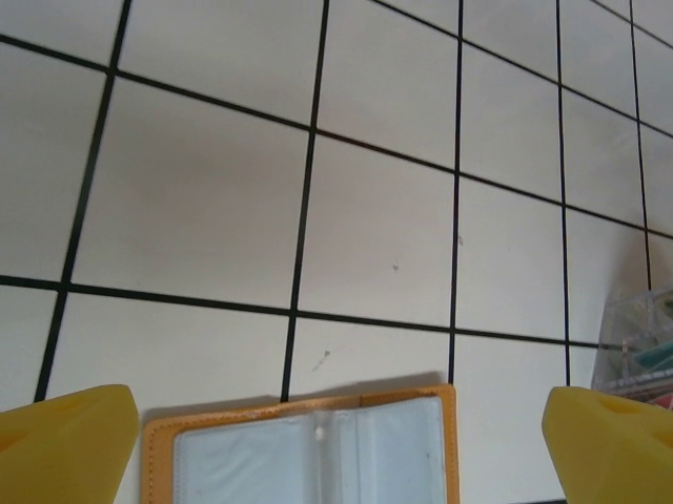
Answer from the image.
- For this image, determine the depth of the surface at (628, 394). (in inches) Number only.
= 10.9
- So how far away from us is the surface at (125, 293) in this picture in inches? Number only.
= 7.0
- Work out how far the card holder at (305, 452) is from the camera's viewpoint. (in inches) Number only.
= 7.6
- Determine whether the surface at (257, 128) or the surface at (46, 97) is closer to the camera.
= surface at (46, 97)
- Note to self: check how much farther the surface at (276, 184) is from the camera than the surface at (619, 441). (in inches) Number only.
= 5.6
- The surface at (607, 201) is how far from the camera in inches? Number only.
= 12.9
